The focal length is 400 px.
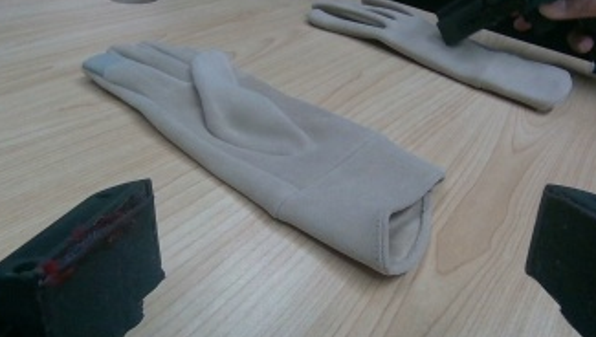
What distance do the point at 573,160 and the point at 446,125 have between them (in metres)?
0.08

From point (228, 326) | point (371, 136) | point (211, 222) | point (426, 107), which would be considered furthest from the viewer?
point (426, 107)

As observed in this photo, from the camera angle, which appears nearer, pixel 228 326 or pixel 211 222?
pixel 228 326

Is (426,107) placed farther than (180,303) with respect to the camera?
Yes

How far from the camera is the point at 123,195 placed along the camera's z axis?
0.264ft

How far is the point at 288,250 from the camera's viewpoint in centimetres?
16.9

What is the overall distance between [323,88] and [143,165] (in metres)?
0.14

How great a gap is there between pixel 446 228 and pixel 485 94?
0.17 meters

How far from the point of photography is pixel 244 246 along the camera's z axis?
16.8 centimetres

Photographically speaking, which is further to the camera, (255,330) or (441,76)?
(441,76)

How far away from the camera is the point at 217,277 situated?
0.15 metres

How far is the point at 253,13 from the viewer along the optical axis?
16.18 inches

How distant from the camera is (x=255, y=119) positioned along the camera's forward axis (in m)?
0.23

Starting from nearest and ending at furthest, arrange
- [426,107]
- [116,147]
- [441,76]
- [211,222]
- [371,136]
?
[211,222], [116,147], [371,136], [426,107], [441,76]

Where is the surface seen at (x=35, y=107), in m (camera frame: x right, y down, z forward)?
(-0.155, -0.036, 0.237)

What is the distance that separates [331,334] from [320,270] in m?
0.03

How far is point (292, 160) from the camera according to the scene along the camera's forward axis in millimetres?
219

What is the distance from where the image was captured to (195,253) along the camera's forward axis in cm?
16.3

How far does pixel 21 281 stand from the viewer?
5.6cm

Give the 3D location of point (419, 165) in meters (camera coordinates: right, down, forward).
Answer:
(0.067, -0.001, 0.220)

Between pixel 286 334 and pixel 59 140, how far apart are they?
0.16 meters

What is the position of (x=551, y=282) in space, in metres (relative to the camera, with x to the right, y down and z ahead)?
(0.055, 0.025, 0.083)

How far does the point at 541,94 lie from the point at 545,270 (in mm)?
262
